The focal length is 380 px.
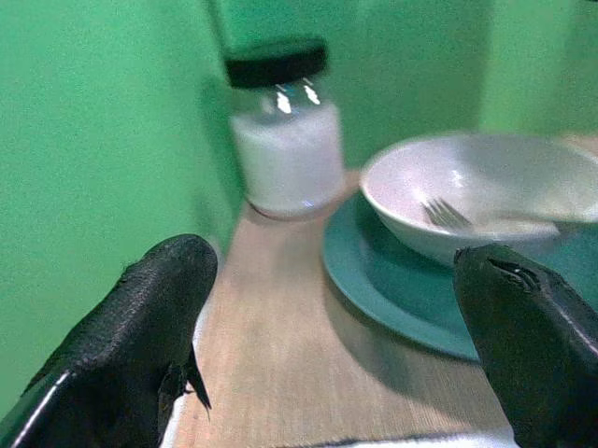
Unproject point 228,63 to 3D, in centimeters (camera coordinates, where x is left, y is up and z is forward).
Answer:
(6.1, 13.4, 31.9)

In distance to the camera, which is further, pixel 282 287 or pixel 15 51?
pixel 282 287

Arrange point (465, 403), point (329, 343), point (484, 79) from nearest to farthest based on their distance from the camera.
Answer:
point (465, 403) < point (329, 343) < point (484, 79)

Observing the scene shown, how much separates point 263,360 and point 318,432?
0.193ft

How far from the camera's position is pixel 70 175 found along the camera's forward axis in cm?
18.5

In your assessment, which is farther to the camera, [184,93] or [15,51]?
[184,93]

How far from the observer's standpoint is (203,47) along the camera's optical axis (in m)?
0.342

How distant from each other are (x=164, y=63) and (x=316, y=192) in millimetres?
169

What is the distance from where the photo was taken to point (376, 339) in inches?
9.68

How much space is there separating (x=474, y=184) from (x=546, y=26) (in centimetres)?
20.1

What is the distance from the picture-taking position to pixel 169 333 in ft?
0.243

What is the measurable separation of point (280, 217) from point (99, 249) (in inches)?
7.91

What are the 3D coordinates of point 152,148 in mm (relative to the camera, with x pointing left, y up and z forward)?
(99, 50, 254)

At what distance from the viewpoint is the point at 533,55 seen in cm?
39.3

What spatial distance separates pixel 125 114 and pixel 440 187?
24.2 cm

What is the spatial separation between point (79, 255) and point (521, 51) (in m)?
0.435

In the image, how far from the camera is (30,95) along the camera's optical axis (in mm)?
168

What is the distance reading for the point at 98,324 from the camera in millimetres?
63

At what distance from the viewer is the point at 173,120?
11.17 inches

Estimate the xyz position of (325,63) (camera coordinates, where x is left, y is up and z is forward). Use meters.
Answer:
(-0.020, 0.136, 0.323)

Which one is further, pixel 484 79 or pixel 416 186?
pixel 484 79

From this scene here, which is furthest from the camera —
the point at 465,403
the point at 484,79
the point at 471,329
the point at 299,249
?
the point at 484,79

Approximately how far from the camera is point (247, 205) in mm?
413
